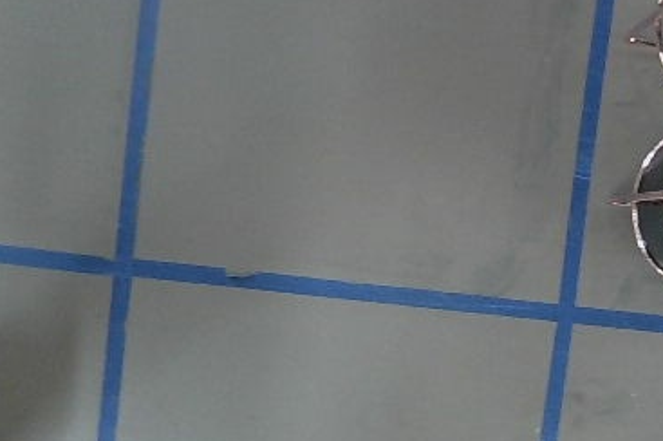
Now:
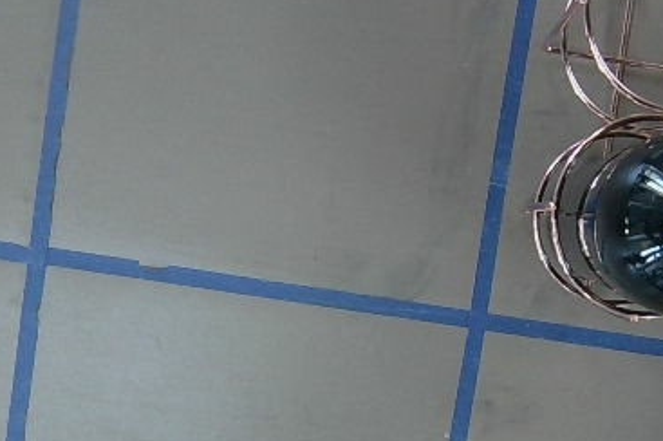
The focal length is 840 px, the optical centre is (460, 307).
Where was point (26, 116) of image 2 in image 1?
[106, 126]
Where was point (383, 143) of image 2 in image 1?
[466, 140]
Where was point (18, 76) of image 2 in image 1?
[98, 86]
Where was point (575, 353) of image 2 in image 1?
out of view
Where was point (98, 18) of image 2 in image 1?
[176, 25]
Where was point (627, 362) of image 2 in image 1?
out of view
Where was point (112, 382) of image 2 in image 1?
[202, 391]
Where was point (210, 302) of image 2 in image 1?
[298, 307]
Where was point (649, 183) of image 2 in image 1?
out of view
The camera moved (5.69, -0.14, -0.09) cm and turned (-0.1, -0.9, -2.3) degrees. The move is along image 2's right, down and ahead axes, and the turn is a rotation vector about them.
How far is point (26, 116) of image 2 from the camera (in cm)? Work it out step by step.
Match in image 1: (106, 126)
Lens distortion: small
With the camera's turn undone = (106, 126) rotated by (0.1, 0.9, 2.3) degrees = (129, 112)
Parallax in x = 129 - 26 = 103 px
Pixels from centre = 129 - 460 = -331 px
Depth = (focal length * move right - pixels from centre * move ahead) / parallax = (840 * 5.69 - (-331) * (-0.09)) / 103 = (4779.6 - 29.79) / 103 = 4749.81 / 103 = 46.1 cm
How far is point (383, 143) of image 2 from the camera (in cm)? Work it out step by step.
Match in image 1: (466, 140)
Lens distortion: small
With the camera's turn undone = (466, 140) rotated by (0.1, 0.9, 2.3) degrees = (486, 139)
Parallax in x = 486 - 383 = 103 px
Pixels from centre = 486 - 460 = 26 px
Depth = (focal length * move right - pixels from centre * move ahead) / parallax = (840 * 5.69 - 26 * (-0.09)) / 103 = (4779.6 - (-2.34)) / 103 = 4781.94 / 103 = 46.4 cm
